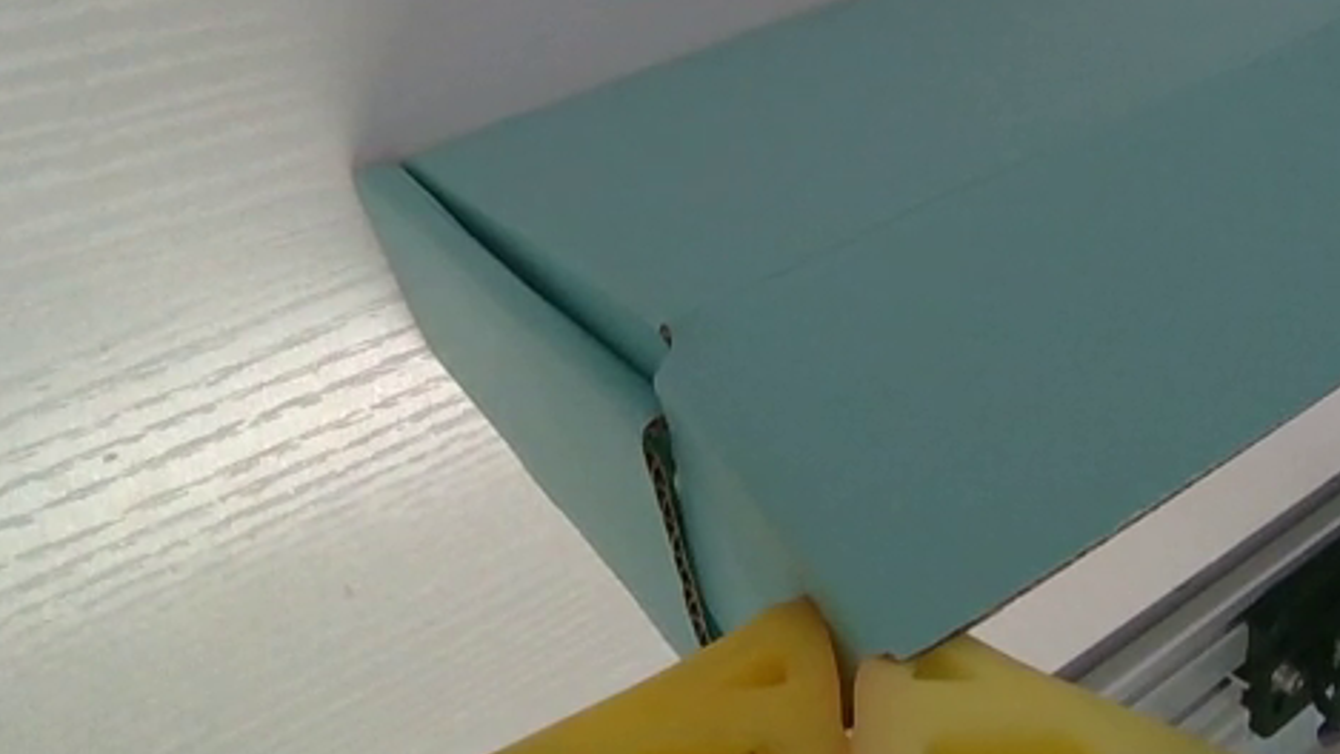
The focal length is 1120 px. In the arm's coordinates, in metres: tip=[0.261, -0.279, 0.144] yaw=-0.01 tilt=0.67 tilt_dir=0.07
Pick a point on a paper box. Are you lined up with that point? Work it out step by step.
Paper box: pixel (944, 267)
Going straight down, the gripper lands at: (658, 511)
Offset right in the image ≈ 0.025 m
Offset up in the image ≈ 0.025 m
Image right, in the arm's axes = (cos(yaw), sin(yaw)) = (cos(-0.01), sin(-0.01)) = (1.000, -0.010)
Image up, in the arm's axes = (-sin(yaw), cos(yaw)) = (0.010, 1.000)
Move = offset right × image right + offset up × image up = 0.025 × (1.000, -0.010) + 0.025 × (0.010, 1.000) = (0.025, 0.025) m
Target = tip + move = (0.261, -0.279) + (0.025, 0.025) = (0.286, -0.254) m
Distance to move = √(0.025² + 0.025²) = 0.035 m
Lined up (within 0.02 m)? 0.035 ≥ 0.02, so no
